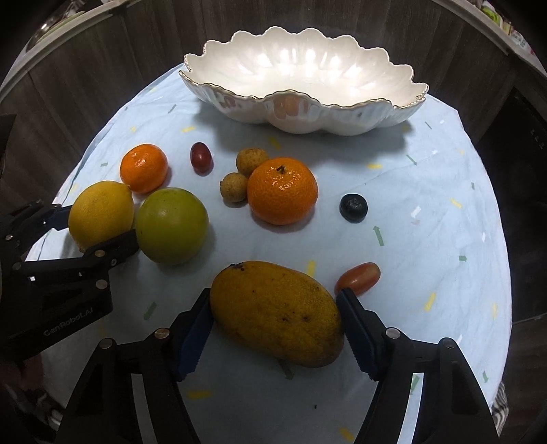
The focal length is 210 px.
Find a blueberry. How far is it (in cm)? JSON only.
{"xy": [354, 208], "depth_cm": 14.5}
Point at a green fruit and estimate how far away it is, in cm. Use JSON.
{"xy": [171, 224], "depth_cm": 10.5}
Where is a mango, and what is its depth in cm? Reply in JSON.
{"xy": [276, 310], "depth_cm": 9.2}
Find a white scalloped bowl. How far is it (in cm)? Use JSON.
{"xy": [304, 82], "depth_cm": 23.5}
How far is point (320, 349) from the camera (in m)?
0.089
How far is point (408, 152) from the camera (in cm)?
18.4
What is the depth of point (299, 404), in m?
0.097
